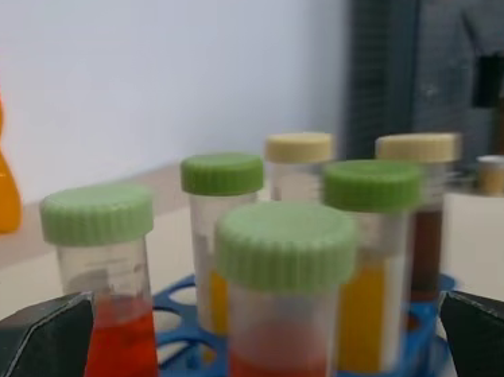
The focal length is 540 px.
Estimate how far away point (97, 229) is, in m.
0.157
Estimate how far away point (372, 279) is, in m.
0.187
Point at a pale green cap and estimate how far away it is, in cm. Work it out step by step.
Position in the image: (285, 248)
Endpoints: (216, 247), (356, 247)
Apparent span = 356 − 216 = 140 px
Physical span ≈ 3.4 cm
Distance = focal length × physical span ÷ apparent span = 540 × 3.4 ÷ 140 = 13.1 cm
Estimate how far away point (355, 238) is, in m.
0.133
